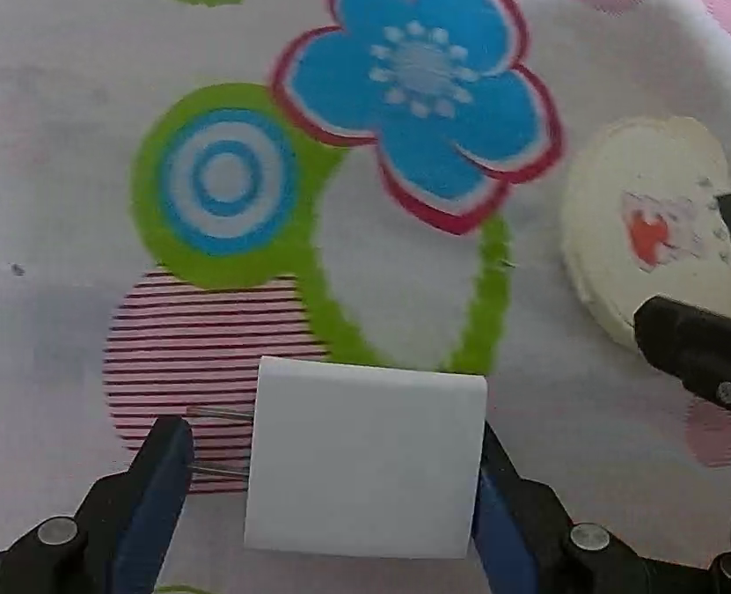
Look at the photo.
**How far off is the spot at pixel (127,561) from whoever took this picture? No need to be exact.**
approx. 7 centimeters

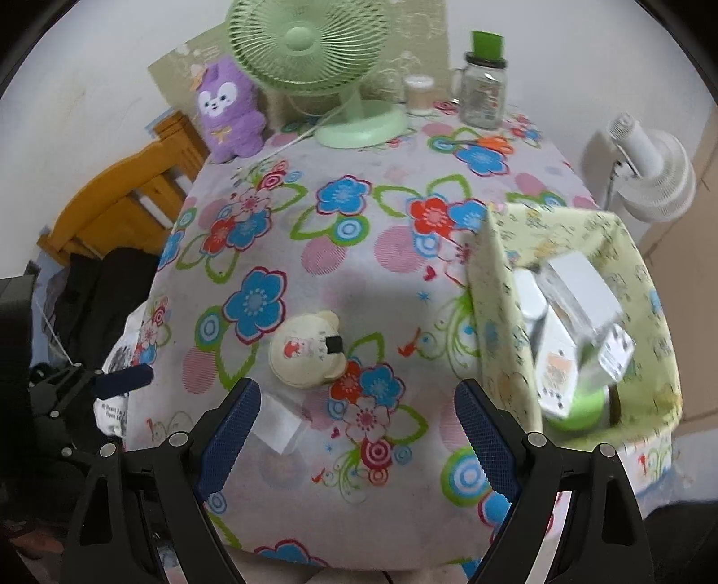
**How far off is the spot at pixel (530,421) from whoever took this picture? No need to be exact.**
approx. 12 centimeters

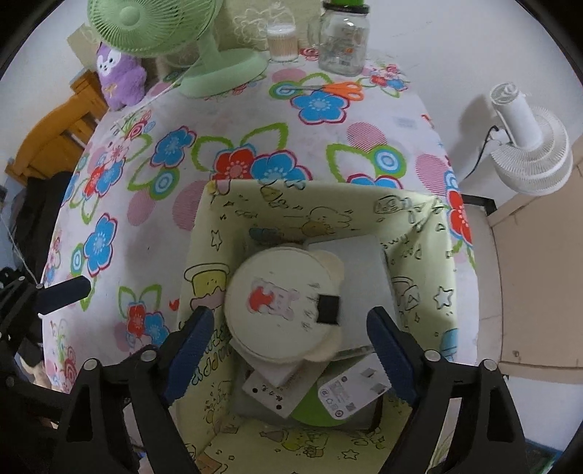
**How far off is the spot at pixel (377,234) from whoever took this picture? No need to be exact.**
approx. 16 centimeters

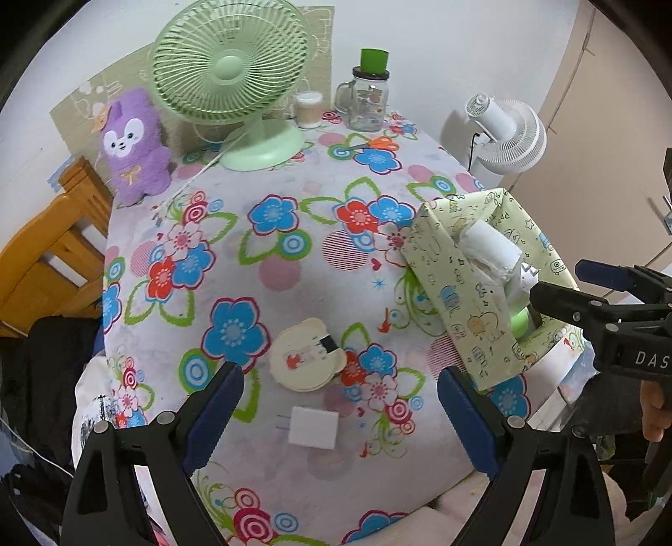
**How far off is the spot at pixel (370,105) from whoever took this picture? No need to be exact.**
approx. 41 centimeters

